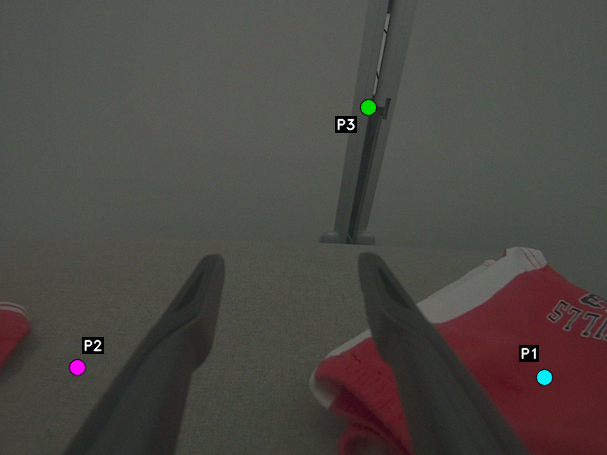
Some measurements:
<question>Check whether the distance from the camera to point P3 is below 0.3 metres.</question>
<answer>no</answer>
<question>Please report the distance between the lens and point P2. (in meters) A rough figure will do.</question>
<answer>The camera is 0.21 metres from point P2.</answer>
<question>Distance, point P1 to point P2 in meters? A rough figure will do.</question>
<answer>approx 0.30 metres</answer>
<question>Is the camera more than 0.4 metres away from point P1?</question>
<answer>no</answer>
